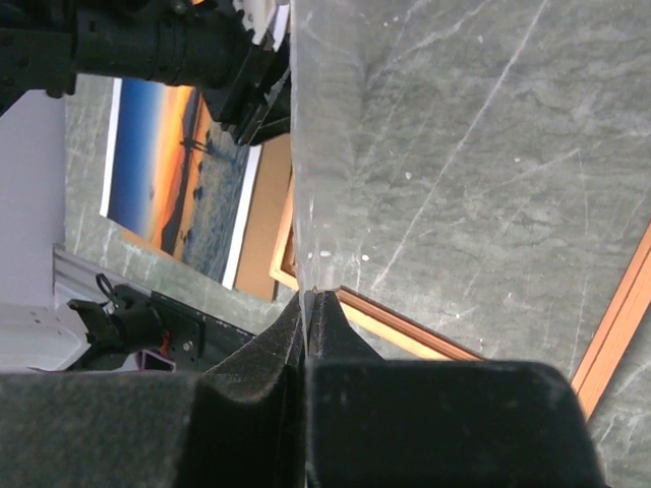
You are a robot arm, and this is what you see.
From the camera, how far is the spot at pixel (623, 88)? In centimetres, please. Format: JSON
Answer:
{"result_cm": 32.0}
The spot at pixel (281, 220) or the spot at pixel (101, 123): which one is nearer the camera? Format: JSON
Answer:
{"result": "spot at pixel (281, 220)"}
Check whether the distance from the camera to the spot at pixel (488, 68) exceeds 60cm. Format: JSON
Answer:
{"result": false}
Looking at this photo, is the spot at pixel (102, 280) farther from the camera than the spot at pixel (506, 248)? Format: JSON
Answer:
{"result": true}
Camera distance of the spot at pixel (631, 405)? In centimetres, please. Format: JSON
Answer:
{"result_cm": 34.1}
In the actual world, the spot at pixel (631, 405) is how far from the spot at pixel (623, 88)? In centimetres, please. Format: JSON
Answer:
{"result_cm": 24.5}
